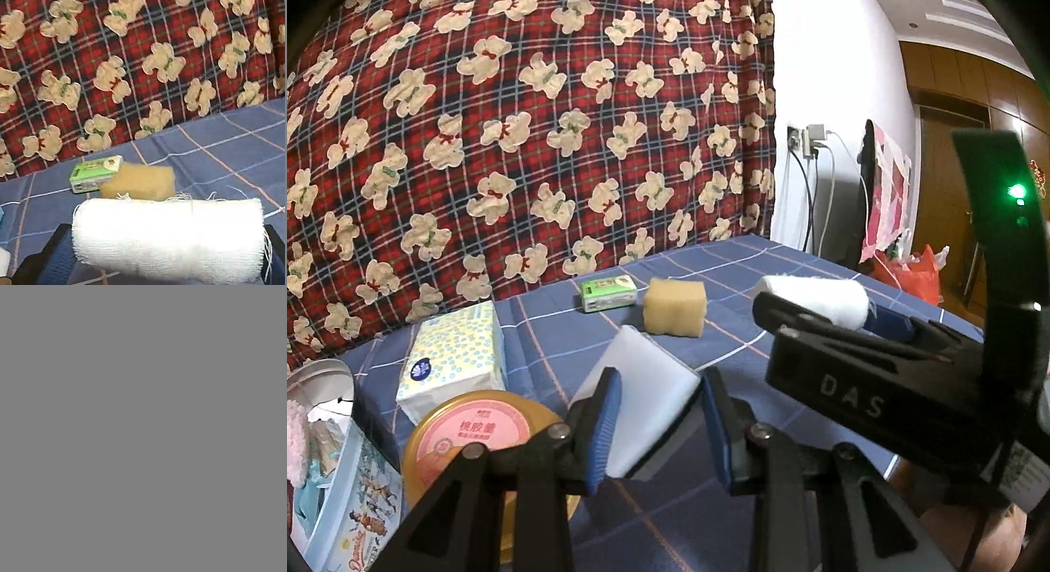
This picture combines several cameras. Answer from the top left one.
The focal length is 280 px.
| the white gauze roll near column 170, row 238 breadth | 3.3 cm. |
